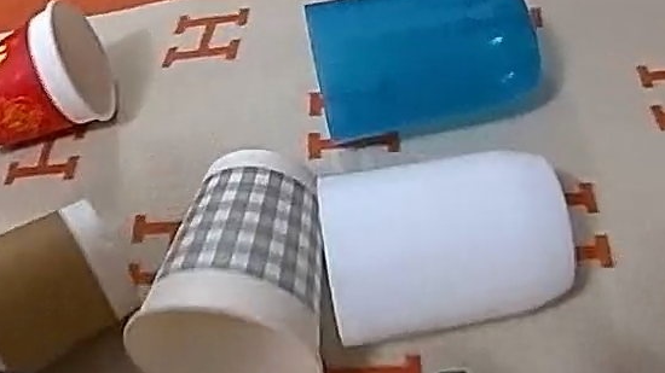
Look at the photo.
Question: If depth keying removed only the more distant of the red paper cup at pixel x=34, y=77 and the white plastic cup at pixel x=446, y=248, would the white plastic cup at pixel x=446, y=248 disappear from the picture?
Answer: No

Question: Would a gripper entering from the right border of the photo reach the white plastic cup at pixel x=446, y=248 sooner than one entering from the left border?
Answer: Yes

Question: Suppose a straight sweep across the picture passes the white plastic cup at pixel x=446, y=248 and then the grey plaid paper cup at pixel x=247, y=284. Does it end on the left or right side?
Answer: Left

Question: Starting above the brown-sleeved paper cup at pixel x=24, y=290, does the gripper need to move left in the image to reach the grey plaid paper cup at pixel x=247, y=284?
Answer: No

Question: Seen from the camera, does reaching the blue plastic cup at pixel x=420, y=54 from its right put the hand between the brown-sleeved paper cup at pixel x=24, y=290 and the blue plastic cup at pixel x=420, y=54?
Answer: No

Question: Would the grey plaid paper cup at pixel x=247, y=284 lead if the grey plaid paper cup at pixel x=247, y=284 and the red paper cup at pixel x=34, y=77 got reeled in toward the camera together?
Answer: Yes

